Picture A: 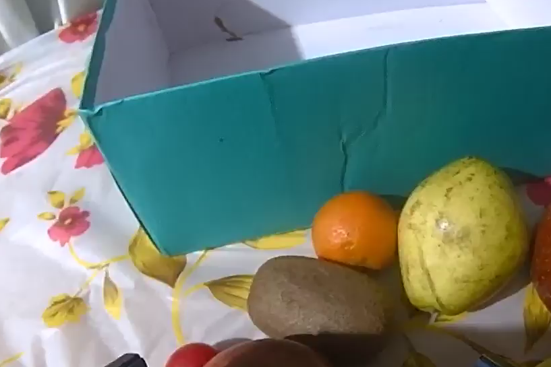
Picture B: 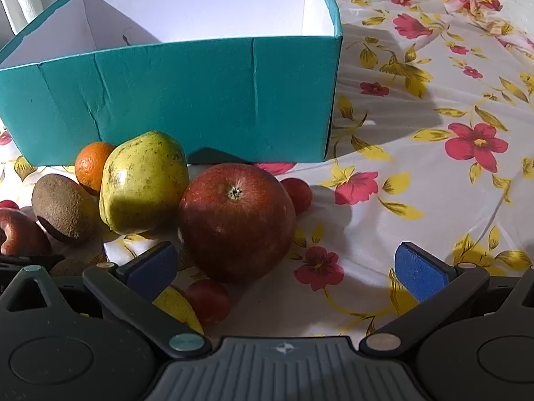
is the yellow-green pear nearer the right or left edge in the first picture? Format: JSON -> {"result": "right"}
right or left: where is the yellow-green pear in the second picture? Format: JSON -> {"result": "left"}
